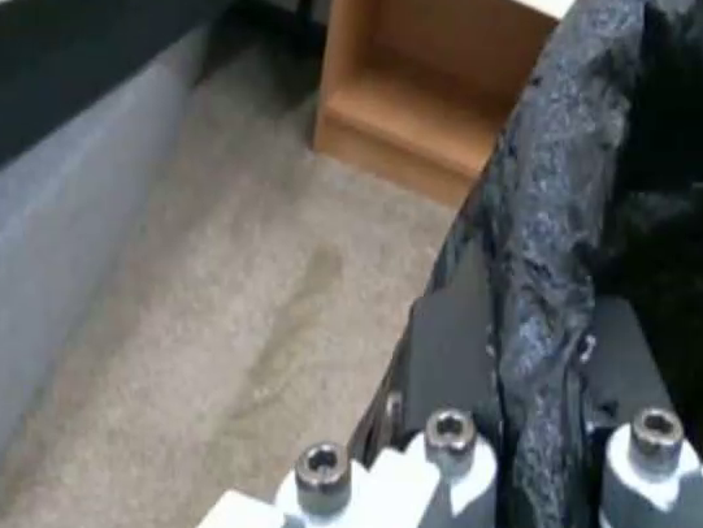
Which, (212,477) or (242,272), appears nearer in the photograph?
(212,477)

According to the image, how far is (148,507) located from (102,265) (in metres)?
0.24

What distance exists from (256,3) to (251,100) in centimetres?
28.6

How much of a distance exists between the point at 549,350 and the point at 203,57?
1.11 m

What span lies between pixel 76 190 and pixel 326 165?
18.64 inches

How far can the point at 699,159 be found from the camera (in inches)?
6.69

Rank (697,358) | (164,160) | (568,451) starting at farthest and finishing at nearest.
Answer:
(164,160) → (697,358) → (568,451)

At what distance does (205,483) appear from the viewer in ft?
2.03

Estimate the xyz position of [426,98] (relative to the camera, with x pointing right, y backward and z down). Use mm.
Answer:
(141, -1136, -224)

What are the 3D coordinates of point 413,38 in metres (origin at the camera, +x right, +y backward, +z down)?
(0.129, -1.248, -0.334)

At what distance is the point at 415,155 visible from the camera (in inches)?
40.14

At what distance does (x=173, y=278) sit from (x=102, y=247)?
9.0cm

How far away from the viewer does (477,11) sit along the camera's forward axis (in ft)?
3.90

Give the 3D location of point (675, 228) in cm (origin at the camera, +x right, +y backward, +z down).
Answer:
(9.8, -17.8, -0.8)

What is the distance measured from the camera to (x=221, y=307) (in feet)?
2.56

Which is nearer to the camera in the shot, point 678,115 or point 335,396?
point 678,115

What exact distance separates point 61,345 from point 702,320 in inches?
24.72

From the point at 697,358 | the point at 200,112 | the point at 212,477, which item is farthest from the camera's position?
the point at 200,112

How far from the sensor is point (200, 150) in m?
1.00

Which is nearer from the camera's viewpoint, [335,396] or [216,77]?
[335,396]

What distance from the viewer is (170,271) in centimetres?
80.7

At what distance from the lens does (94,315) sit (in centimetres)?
73.2

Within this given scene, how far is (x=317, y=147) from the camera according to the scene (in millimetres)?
1070
